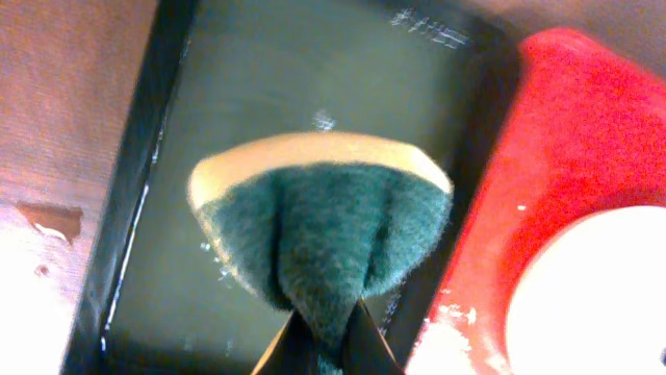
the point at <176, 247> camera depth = 0.202 metres.
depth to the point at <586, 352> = 0.292 metres.
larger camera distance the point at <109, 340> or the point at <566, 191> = The point at <566, 191>.
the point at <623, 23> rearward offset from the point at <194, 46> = 0.062 metres.
